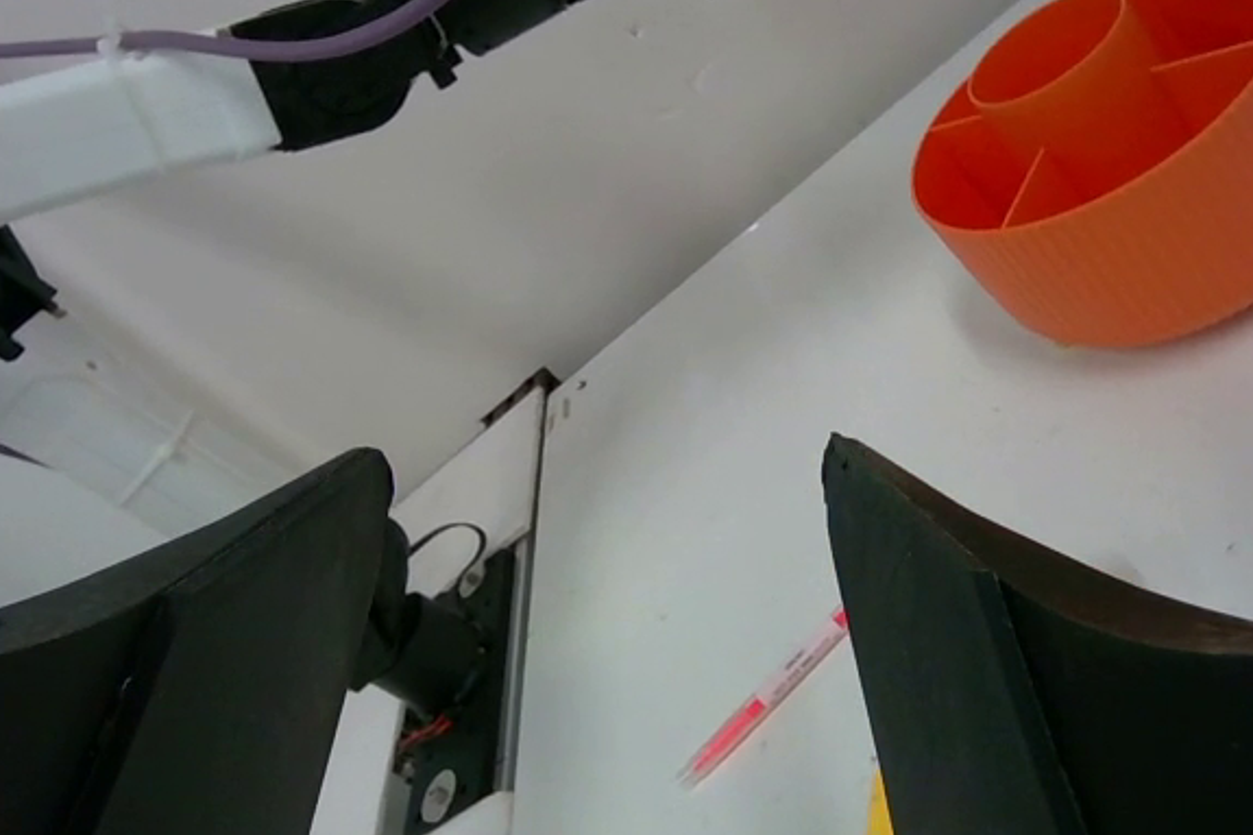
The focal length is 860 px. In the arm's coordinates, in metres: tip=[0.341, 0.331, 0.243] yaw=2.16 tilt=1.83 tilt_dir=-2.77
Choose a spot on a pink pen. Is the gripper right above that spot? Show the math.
Pink pen: pixel (770, 696)
Going straight down, the gripper lands: below the image
Error right in the image ~ -0.107 m
Error up in the image ~ 0.132 m
Image right, in the arm's axes = (cos(yaw), sin(yaw)) = (cos(2.16), sin(2.16)) = (-0.556, 0.831)
Image up, in the arm's axes = (-sin(yaw), cos(yaw)) = (-0.831, -0.556)
Move = error right * image right + error up * image up = -0.107 * (-0.556, 0.831) + 0.132 * (-0.831, -0.556) = (-0.050, -0.162) m
Goal = tip + move = (0.341, 0.331) + (-0.050, -0.162) = (0.291, 0.169) m
Distance to move = sqrt((-0.050)**2 + (-0.162)**2) = 0.170 m
Lined up (within 0.02 m)? 0.170 >= 0.02, so no
